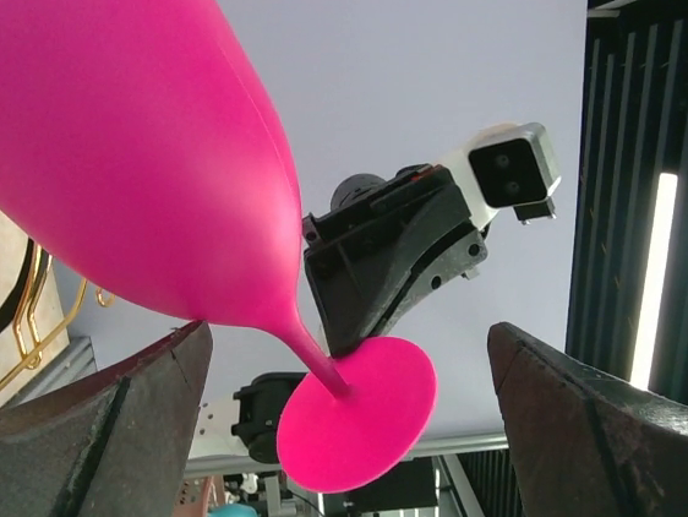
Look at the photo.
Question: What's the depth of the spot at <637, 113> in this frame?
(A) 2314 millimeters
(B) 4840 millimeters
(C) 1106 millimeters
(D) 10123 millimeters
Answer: A

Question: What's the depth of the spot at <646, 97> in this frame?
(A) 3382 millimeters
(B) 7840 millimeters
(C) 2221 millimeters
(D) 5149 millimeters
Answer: C

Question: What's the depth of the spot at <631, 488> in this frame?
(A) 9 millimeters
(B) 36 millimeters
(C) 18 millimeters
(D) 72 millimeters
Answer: D

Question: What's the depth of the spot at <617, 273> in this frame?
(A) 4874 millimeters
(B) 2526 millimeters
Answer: B

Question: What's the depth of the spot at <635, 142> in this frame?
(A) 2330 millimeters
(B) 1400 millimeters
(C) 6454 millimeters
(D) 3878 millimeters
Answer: A

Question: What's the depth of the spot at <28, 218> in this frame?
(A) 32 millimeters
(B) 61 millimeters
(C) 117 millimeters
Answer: C

